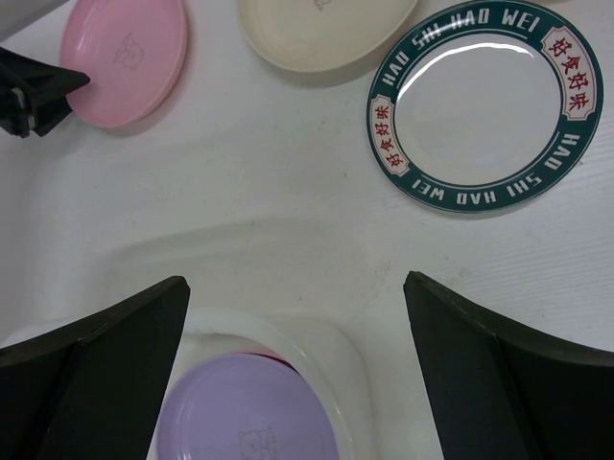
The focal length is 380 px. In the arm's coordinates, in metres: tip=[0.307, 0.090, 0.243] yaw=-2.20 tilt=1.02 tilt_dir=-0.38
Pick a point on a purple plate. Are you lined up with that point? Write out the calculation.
Purple plate: at (242, 406)
Going straight down, the gripper lands at: (392, 274)
Gap right in the image ~ -0.153 m
Gap up in the image ~ -0.133 m
Image right, in the arm's axes = (cos(yaw), sin(yaw)) = (cos(-2.20), sin(-2.20)) = (-0.589, -0.808)
Image up, in the arm's axes = (-sin(yaw), cos(yaw)) = (0.808, -0.589)
Move = gap right * image right + gap up * image up = -0.153 * (-0.589, -0.808) + (-0.133) * (0.808, -0.589) = (-0.017, 0.202) m
Goal = tip + move = (0.307, 0.090) + (-0.017, 0.202) = (0.290, 0.292) m
Length of the move = sqrt((-0.017)**2 + 0.202**2) = 0.203 m
Lined up (within 0.02 m)? 0.203 >= 0.02, so no
